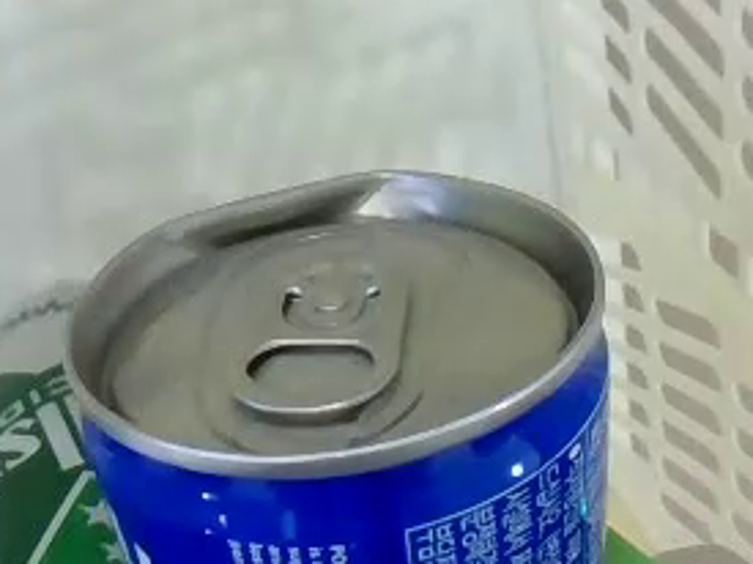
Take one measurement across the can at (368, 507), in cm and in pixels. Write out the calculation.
Physical span ≈ 5.0 cm
Edges: (118, 525), (605, 491)
Span in the image = sqrt((605 - 118)^2 + (525 - 491)^2) = 488 px
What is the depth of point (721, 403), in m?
0.19
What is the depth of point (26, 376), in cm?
21.1
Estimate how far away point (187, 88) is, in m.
0.23
